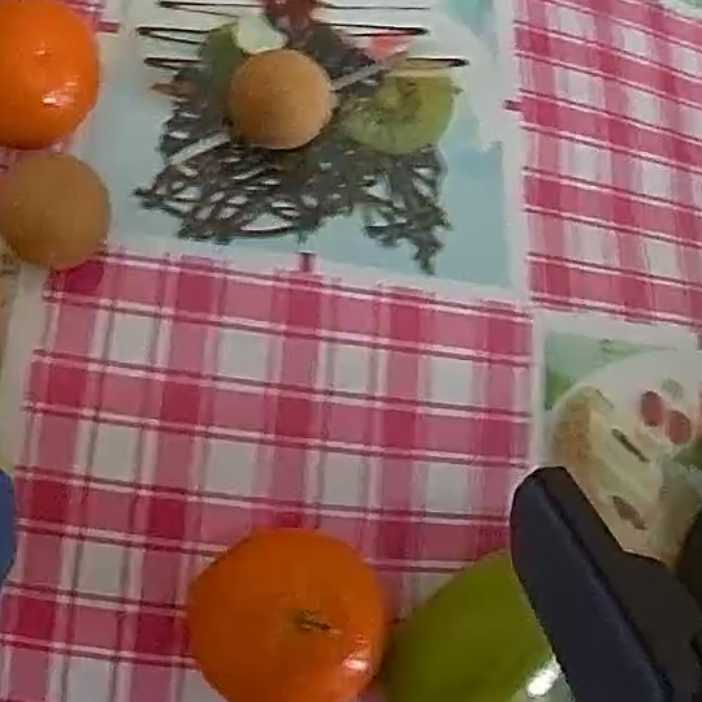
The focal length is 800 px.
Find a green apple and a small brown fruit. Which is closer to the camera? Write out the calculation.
Green apple: at (471, 670), depth ≈ 13.9 cm
Small brown fruit: at (51, 206), depth ≈ 16.8 cm
Comparison: 13.9 < 16.8
Closer to the camera: green apple
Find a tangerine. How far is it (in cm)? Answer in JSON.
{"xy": [290, 611], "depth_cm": 13.6}
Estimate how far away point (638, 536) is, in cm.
18.8
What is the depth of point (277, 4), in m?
0.223
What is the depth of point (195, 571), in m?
0.166
